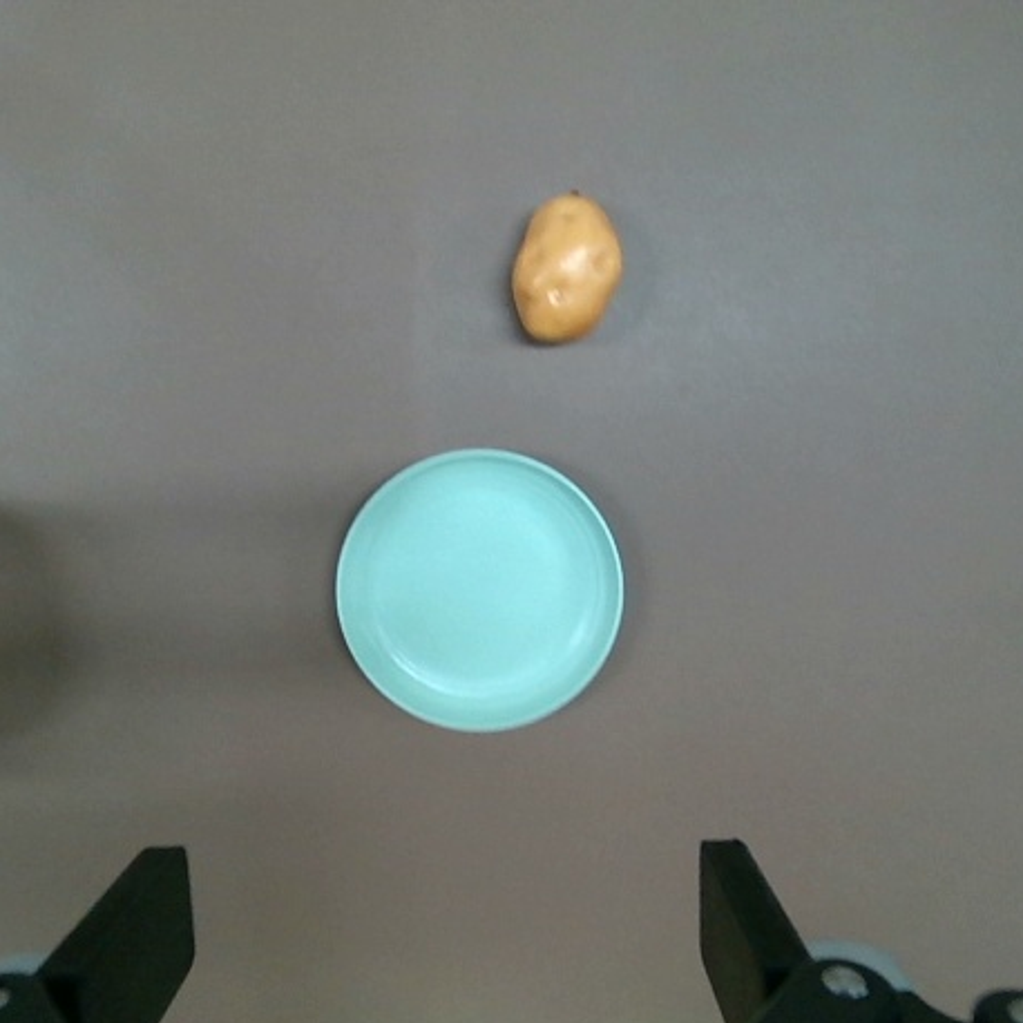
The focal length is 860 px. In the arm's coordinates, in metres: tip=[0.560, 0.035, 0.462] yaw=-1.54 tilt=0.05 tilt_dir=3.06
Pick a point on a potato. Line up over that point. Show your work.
Potato: pixel (566, 266)
Spot straight below the gripper: (500, 501)
Offset right in the image ≈ 0.046 m
Offset up in the image ≈ 0.150 m
Image right, in the arm's axes = (cos(yaw), sin(yaw)) = (cos(-1.54), sin(-1.54)) = (0.031, -1.000)
Image up, in the arm's axes = (-sin(yaw), cos(yaw)) = (1.000, 0.031)
Move = offset right × image right + offset up × image up = 0.046 × (0.031, -1.000) + 0.150 × (1.000, 0.031) = (0.151, -0.041) m
Goal = tip + move = (0.560, 0.035) + (0.151, -0.041) = (0.711, -0.006) m
Distance to move = √(0.151² + (-0.041)²) = 0.156 m
Lined up to begin with (within 0.02 m)? 0.156 ≥ 0.02, so no
